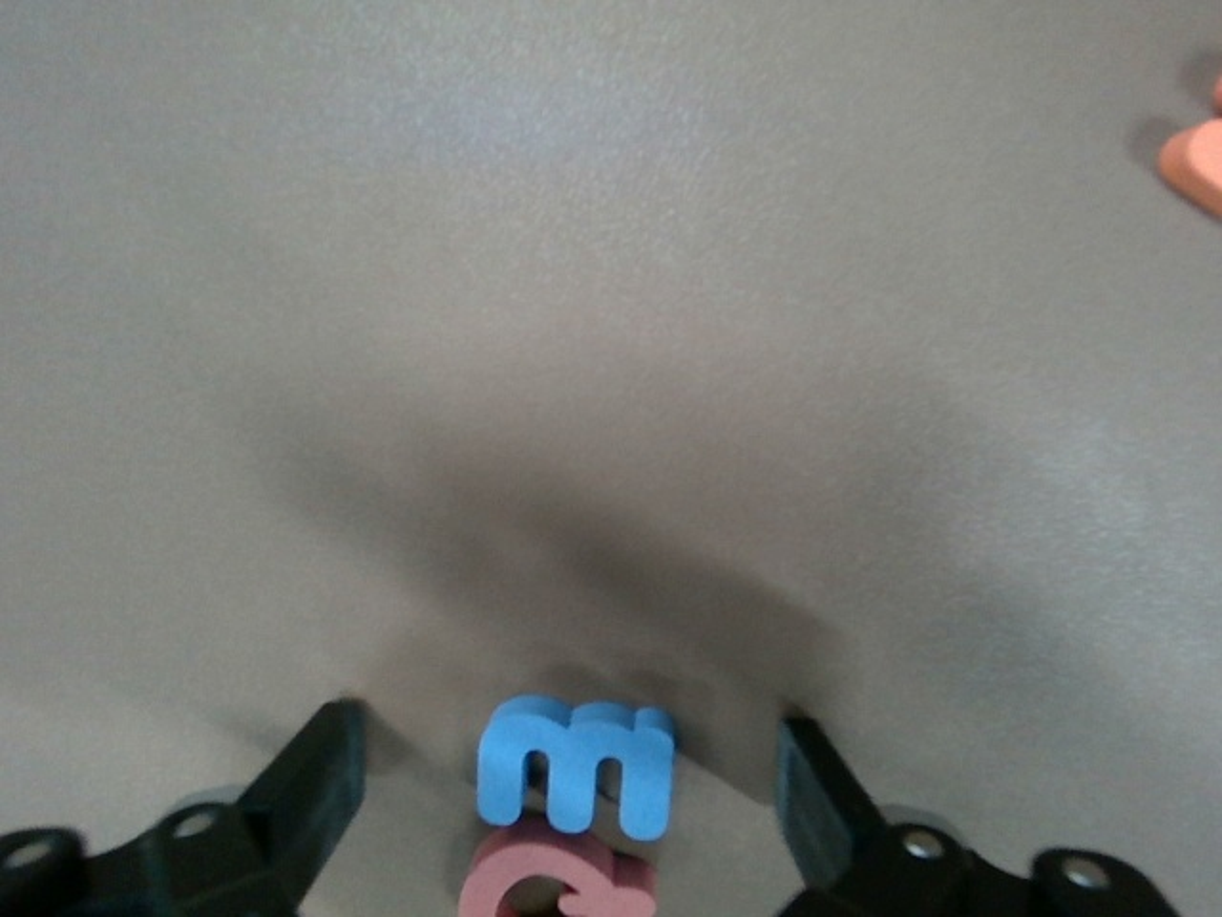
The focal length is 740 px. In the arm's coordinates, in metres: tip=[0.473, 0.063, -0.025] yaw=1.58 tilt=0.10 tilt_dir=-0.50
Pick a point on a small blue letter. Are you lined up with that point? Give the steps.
Small blue letter: pixel (577, 767)
Where the gripper would land: (570, 746)
Error right in the image ~ 0.005 m
Error up in the image ~ 0.011 m (measured in the arm's xy plane; from this camera angle, the point appears below the landing spot)
Image right, in the arm's axes = (cos(yaw), sin(yaw)) = (cos(1.58), sin(1.58)) = (-0.009, 1.000)
Image up, in the arm's axes = (-sin(yaw), cos(yaw)) = (-1.000, -0.009)
Move = error right * image right + error up * image up = 0.005 * (-0.009, 1.000) + 0.011 * (-1.000, -0.009) = (-0.011, 0.005) m
New position = tip + move = (0.473, 0.063) + (-0.011, 0.005) = (0.462, 0.068) m
Length of the move = sqrt((-0.011)**2 + 0.005**2) = 0.012 m
Lined up (within 0.02 m)? 0.012 < 0.02, so yes
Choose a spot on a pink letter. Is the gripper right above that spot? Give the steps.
Pink letter: pixel (556, 887)
Where the gripper would land: (570, 746)
Error right in the image ~ -0.001 m
Error up in the image ~ -0.021 m
Image right, in the arm's axes = (cos(yaw), sin(yaw)) = (cos(1.58), sin(1.58)) = (-0.009, 1.000)
Image up, in the arm's axes = (-sin(yaw), cos(yaw)) = (-1.000, -0.009)
Move = error right * image right + error up * image up = -0.001 * (-0.009, 1.000) + (-0.021) * (-1.000, -0.009) = (0.021, -0.001) m
New position = tip + move = (0.473, 0.063) + (0.021, -0.001) = (0.494, 0.062) m
Length of the move = sqrt(0.021**2 + (-0.001)**2) = 0.021 m
Lined up (within 0.02 m)? 0.021 >= 0.02, so no
